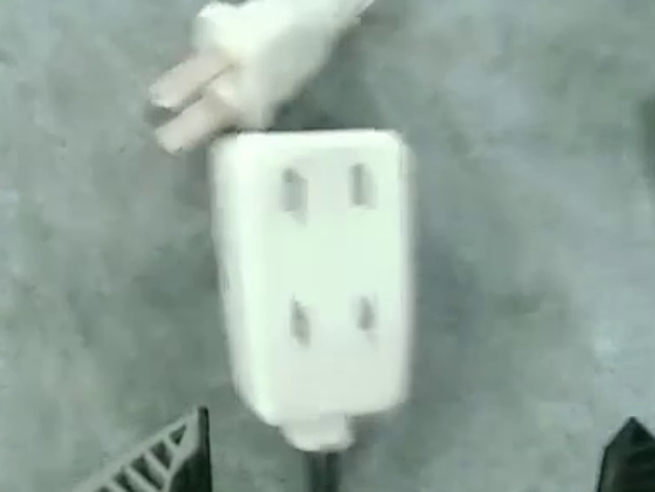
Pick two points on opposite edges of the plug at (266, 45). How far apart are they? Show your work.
Actual size ~ 2.1 cm
Endpoints: (219, 2), (305, 82)
Size in pixels = sqrt((305 - 219)**2 + (82 - 2)**2) = 117 px
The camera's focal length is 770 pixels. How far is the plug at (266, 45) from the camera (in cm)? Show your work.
Depth = focal length * actual size / size in pixels = 770 * 2.1 / 117 = 13.8 cm
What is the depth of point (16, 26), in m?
0.137
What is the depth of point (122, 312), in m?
0.142
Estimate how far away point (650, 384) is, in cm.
17.1
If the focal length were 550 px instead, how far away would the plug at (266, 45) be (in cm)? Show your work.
Depth = focal length * actual size / size in pixels = 550 * 2.1 / 117 = 9.9 cm
